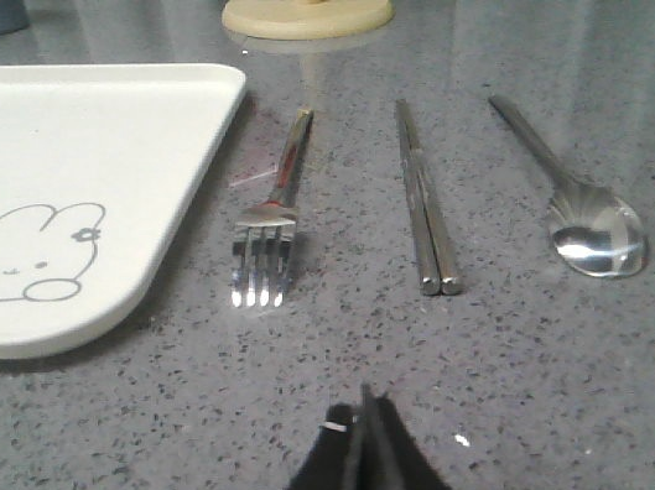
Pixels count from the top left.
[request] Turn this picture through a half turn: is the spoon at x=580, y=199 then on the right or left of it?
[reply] left
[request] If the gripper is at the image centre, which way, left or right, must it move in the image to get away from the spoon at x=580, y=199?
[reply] left
